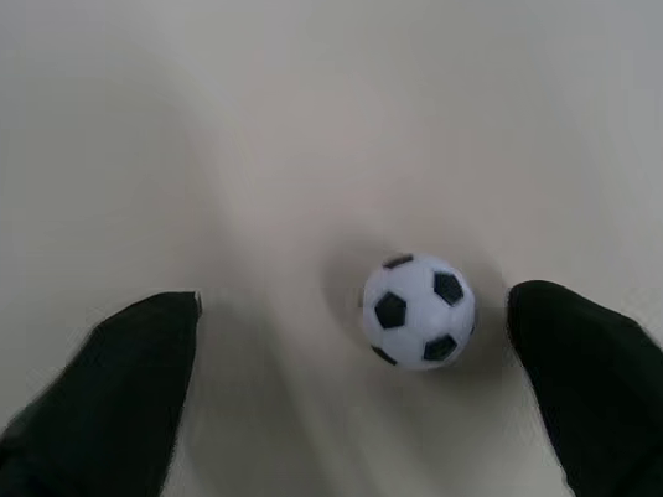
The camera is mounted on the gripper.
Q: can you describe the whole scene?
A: the camera is looking at a plain, light greyish surface with soft shadows across it. a little black-and-white soccer ball is right of center, close to the right one of two black gripper fingers. nothing else is on the surface.
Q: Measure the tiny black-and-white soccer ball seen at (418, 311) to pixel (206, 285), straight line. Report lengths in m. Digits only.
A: 0.046
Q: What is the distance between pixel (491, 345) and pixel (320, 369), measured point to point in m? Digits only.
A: 0.036
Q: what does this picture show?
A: a small toy soccer ball sits on a plain pale surface between two dark gripper fingers.
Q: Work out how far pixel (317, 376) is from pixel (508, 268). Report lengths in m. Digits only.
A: 0.047
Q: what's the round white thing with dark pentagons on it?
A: it's a miniature soccer ball.
